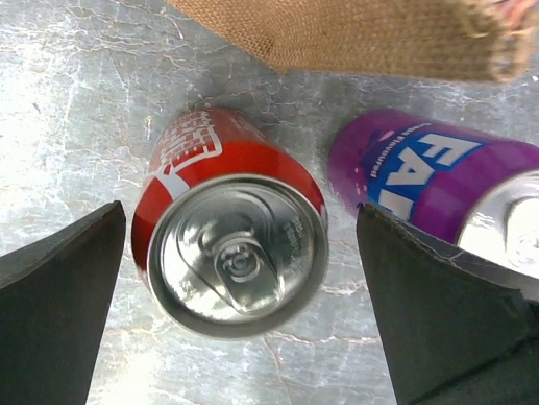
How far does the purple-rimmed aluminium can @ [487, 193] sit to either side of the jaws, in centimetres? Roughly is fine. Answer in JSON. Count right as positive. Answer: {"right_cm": 8}
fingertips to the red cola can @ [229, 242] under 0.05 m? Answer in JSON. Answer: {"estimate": true}
